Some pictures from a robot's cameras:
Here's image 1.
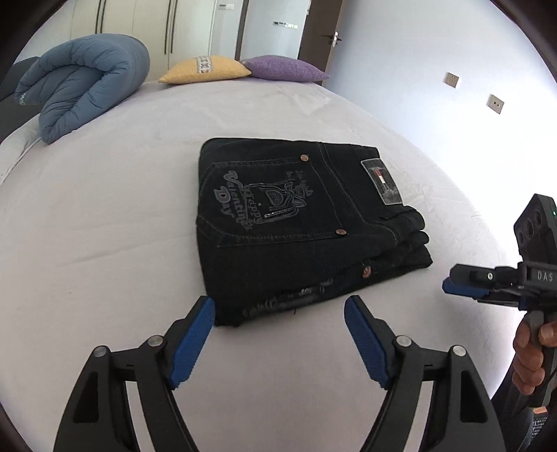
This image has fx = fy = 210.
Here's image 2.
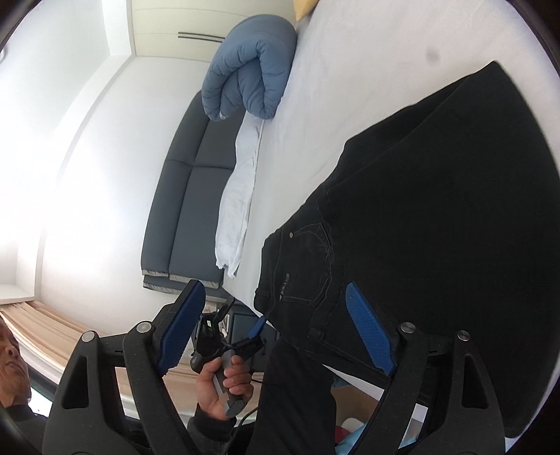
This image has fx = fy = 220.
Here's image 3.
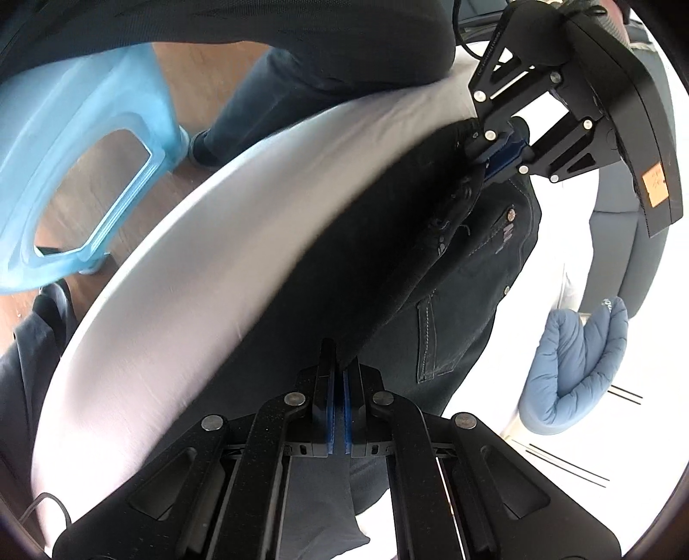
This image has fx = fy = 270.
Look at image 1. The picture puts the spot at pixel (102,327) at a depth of 0.136 m.
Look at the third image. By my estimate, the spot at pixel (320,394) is 0.075 m from the camera.
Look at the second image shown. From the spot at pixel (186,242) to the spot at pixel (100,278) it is 0.947 m.
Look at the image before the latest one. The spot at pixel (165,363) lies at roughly 0.061 m from the camera.
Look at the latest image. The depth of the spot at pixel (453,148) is 0.133 m.
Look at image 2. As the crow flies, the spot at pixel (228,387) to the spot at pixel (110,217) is 1.985 m.
